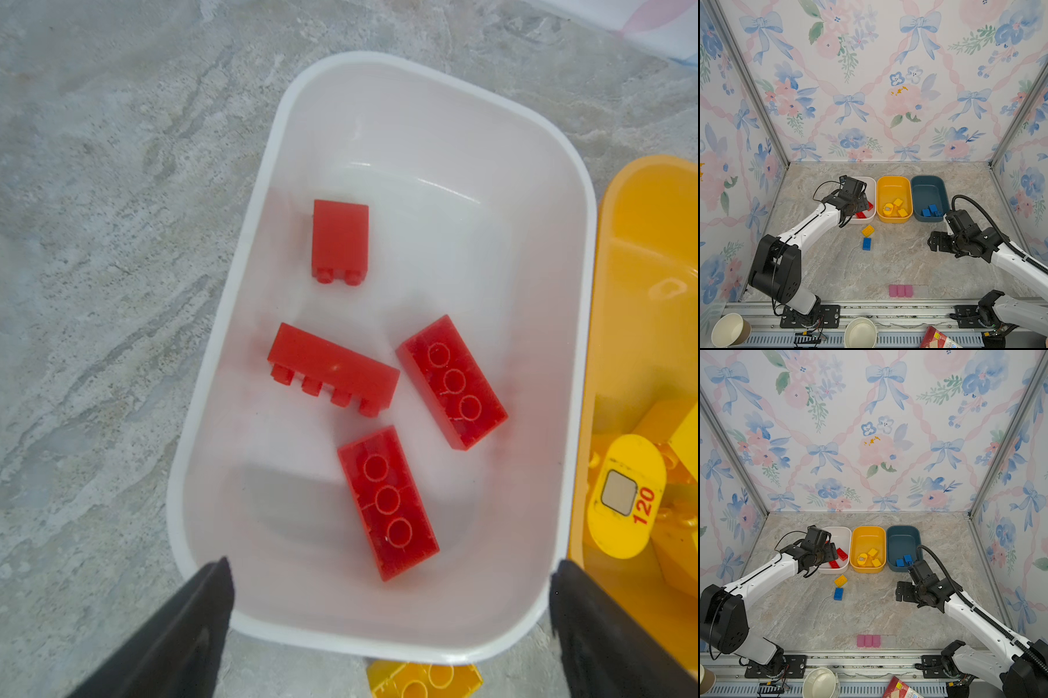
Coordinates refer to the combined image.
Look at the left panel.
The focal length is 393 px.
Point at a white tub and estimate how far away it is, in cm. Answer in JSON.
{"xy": [372, 56], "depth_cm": 19.0}
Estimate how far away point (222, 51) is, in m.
0.25
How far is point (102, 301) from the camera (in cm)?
20.9
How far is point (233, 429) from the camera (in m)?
0.20
